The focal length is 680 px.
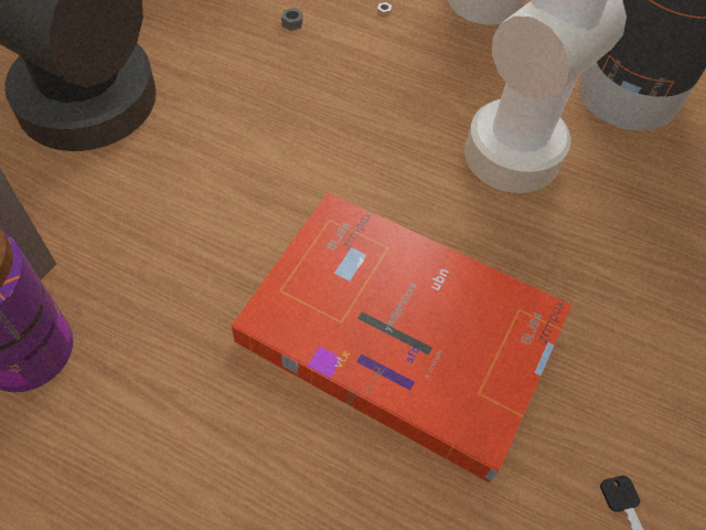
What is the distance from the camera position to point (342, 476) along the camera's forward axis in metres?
0.442

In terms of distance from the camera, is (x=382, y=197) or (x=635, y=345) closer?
(x=635, y=345)

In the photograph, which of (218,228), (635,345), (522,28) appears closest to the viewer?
(522,28)

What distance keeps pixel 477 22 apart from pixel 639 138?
194 millimetres

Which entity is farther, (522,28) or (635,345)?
(635,345)

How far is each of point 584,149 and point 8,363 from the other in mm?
482

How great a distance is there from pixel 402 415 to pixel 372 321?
0.226 feet

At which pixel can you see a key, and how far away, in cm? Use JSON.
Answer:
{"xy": [624, 504], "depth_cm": 44.1}

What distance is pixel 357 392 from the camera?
44.5 centimetres

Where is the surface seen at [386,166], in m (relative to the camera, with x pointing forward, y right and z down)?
(0.581, 0.028, -0.083)

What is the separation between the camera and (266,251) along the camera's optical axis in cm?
53.0

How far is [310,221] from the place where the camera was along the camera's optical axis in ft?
1.689

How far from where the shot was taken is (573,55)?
45.1 cm

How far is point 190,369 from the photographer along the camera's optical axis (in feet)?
1.554

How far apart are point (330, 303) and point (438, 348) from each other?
80 mm

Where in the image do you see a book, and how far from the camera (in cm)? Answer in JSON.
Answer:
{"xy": [405, 332], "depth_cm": 47.0}

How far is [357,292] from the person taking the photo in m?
0.485

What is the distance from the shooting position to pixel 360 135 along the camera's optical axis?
59.8cm

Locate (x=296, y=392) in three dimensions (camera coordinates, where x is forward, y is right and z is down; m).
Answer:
(0.470, -0.039, 0.088)
